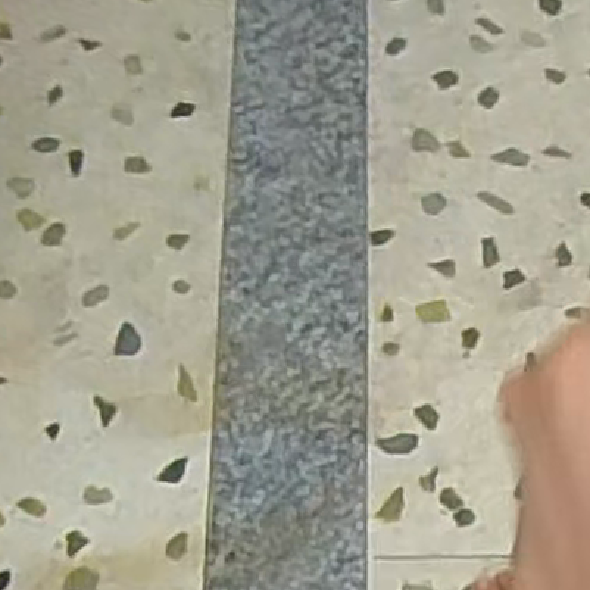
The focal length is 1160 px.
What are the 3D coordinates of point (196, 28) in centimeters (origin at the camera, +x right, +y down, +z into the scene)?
(-14.4, -39.2, 177.1)

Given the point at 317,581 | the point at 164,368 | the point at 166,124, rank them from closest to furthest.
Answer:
the point at 317,581 < the point at 164,368 < the point at 166,124

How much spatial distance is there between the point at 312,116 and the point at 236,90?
4.84 inches

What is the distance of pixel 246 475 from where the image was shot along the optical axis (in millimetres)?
1437

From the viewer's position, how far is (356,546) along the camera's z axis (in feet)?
4.526

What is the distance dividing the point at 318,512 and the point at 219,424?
0.177 meters

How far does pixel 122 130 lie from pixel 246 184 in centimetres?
19.9

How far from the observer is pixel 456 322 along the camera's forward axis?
1.515 meters

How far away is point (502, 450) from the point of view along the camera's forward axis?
141.2 centimetres

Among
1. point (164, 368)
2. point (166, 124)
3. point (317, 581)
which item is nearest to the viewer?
point (317, 581)

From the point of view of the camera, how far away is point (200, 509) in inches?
55.97

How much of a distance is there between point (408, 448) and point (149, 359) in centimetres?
35.9

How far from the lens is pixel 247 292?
5.098ft

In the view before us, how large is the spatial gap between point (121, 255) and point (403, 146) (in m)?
0.421

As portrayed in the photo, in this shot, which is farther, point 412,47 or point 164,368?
point 412,47

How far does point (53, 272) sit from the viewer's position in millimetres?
1584

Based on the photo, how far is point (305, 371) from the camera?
1.491 metres

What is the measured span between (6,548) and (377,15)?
0.937 metres

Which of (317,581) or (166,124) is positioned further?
(166,124)

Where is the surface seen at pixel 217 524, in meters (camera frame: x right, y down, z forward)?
(-0.096, 0.281, 1.411)

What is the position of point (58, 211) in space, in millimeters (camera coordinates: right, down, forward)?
(-324, -113, 1634)

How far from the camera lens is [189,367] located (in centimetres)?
151.6
